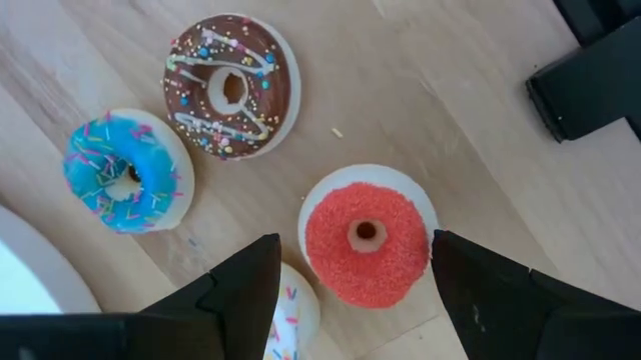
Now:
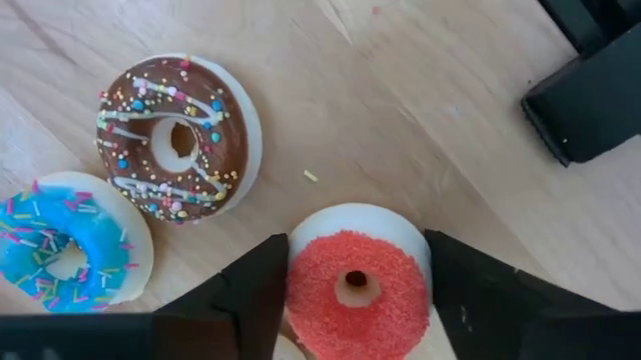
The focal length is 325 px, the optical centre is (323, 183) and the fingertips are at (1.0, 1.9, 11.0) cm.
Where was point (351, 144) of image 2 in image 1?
[375, 107]
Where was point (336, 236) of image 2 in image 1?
[349, 187]
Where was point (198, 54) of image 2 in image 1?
[256, 16]
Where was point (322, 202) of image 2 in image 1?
[344, 157]
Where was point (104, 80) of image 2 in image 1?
[169, 33]
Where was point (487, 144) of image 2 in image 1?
[493, 118]
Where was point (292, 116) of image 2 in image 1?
[328, 78]
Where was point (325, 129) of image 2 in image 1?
[355, 92]
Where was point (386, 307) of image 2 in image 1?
[392, 246]
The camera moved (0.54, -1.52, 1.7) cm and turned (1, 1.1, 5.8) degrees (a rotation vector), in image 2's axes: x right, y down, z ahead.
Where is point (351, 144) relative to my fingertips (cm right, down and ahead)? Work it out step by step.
In image 1: (375, 107)
Lens distortion: small
Without the rotation = (375, 107) rotated by (-1, -1.1, -5.8) degrees = (361, 109)
Disparity in y = 109 - 144 = -35 px
Pixels from centre = 109 - 183 = -74 px
Depth = (focal length · move down - pixels from centre · move ahead) / disparity = (325 · (-1.52) - (-74) · 1.7) / (-35) = (-494 - (-125.8)) / (-35) = -368.2 / (-35) = 10.5 cm
Right of the camera = (x - centre x) · depth / focal length = (351 - 323) · 10.5 / 325 = 0.9 cm
Down from the camera = (y - centre y) · depth / focal length = (144 - 183) · 10.5 / 325 = -1.3 cm
Offset = (right, down, depth) - fingertips = (0.9, -1.3, 10.5) - (1.0, 1.9, 11.0) = (-0.1, -3.2, -0.5) cm
Between the fingers? no
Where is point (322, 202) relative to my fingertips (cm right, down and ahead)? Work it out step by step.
In image 1: (344, 157)
Lens distortion: small
Without the rotation = (344, 157) rotated by (-1, -1.1, -5.8) degrees = (335, 161)
Disparity in y = 161 - 202 = -41 px
Pixels from centre = 161 - 183 = -22 px
Depth = (focal length · move down - pixels from centre · move ahead) / disparity = (325 · (-1.52) - (-22) · 1.7) / (-41) = (-494 - (-37.4)) / (-41) = -456.6 / (-41) = 11.1 cm
Right of the camera = (x - centre x) · depth / focal length = (322 - 323) · 11.1 / 325 = 0.0 cm
Down from the camera = (y - centre y) · depth / focal length = (202 - 183) · 11.1 / 325 = 0.6 cm
Offset = (right, down, depth) - fingertips = (0.0, 0.6, 11.1) - (1.0, 1.9, 11.0) = (-1.0, -1.3, 0.1) cm
Between the fingers? maybe
